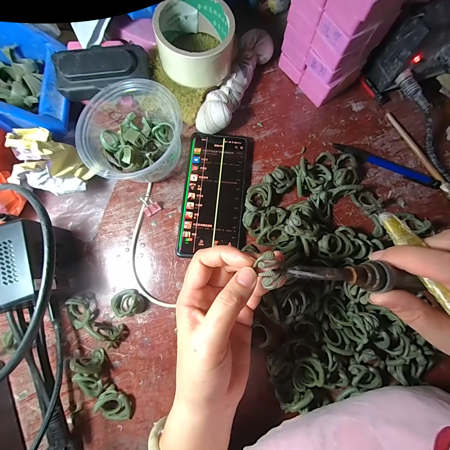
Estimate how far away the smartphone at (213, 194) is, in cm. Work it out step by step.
Edges: (202, 133), (190, 258)
Actual size parallel to the image plane ≈ 15.9 cm
Size in the image = √((202 − 190)² + (258 − 133)²) = 126 px
Focal length ≈ 230 px
Depth = focal length × actual size / size in the image = 230 × 15.9 / 126 = 29.0 cm
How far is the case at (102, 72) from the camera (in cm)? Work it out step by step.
Edges: (56, 78), (149, 62)
Actual size parallel to the image plane ≈ 10.9 cm
Size in the image = √((149 − 56)² + (78 − 62)²) = 94 px
Depth = focal length × actual size / size in the image = 230 × 10.9 / 94 = 26.7 cm
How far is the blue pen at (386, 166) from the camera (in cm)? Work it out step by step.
Edges: (332, 143), (440, 186)
Actual size parallel to the image plane ≈ 15.2 cm
Size in the image = √((440 − 332)² + (186 − 143)²) = 116 px
Depth = focal length × actual size / size in the image = 230 × 15.2 / 116 = 30.1 cm
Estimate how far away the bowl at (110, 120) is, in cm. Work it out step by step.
Edges: (75, 129), (182, 129)
Actual size parallel to the image plane ≈ 12.7 cm
Size in the image = 182 − 75 = 107 px
Depth = focal length × actual size / size in the image = 230 × 12.7 / 107 = 27.3 cm
